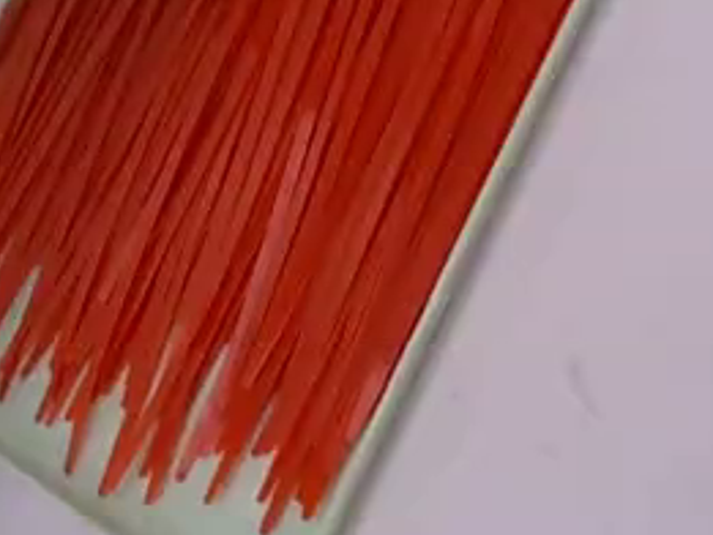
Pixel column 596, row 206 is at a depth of 34 cm.
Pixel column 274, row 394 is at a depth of 37 cm.
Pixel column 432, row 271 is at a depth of 35 cm.
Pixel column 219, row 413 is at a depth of 38 cm.
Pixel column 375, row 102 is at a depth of 38 cm.
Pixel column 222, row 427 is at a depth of 38 cm.
